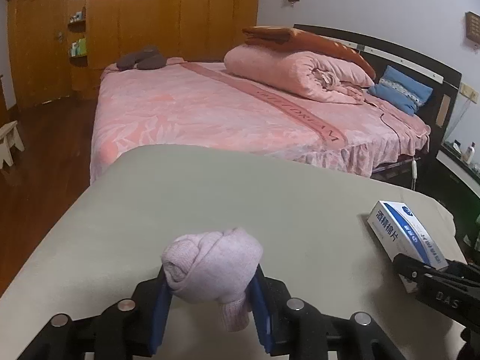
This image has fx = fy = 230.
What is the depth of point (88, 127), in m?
1.754
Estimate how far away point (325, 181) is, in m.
0.275
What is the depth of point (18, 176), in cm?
116.2
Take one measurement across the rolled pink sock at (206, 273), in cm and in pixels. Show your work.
Real size ≈ 3.9 cm
Endpoints: (162, 263), (249, 283)
Size in the image = √((249 - 162)² + (283 - 263)²) = 89 px
